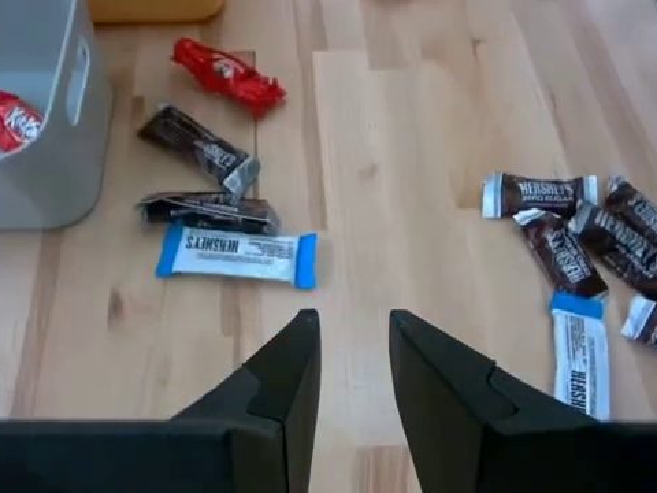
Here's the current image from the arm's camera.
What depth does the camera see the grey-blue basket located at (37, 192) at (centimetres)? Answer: 22.6 centimetres
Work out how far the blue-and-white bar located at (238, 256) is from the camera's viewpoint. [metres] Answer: 0.259 metres
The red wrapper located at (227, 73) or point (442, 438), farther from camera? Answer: The red wrapper located at (227, 73)
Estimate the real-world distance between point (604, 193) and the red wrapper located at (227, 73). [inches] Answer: 10.7 inches
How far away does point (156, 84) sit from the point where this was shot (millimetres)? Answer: 317 millimetres
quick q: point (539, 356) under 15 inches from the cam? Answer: Yes
